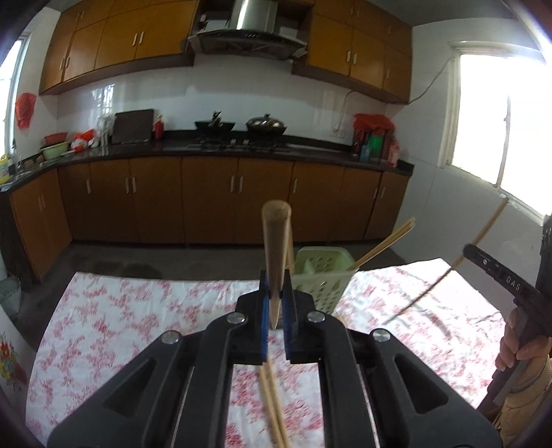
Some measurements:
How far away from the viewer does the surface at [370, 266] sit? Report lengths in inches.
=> 64.0 in
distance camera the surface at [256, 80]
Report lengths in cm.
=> 153.3 cm
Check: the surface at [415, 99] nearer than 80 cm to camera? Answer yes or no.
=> No
